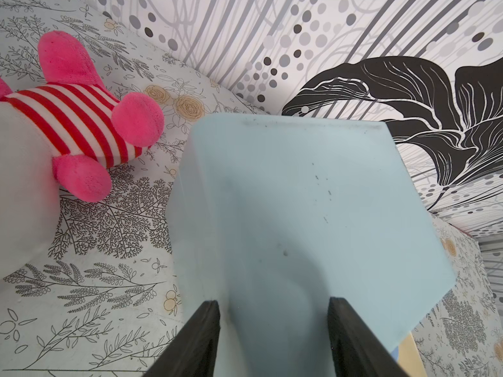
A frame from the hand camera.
If you extend the line from the chest at (292, 207) through the plush toy at (85, 124) beyond the plush toy at (85, 124), does it keep heading right or left horizontally?
left
Is the plush toy at (85, 124) neither left of the centre nor in the exact middle of the photo?
no
Suppose the image is mirrored top-to-bottom; is the plush toy at (85, 124) then positioned higher in it than the chest at (292, 207)?
no
Cutting a taut straight cable from the camera to each object, which object, the plush toy at (85, 124) or the chest at (292, 207), gets the longer cable?
the plush toy
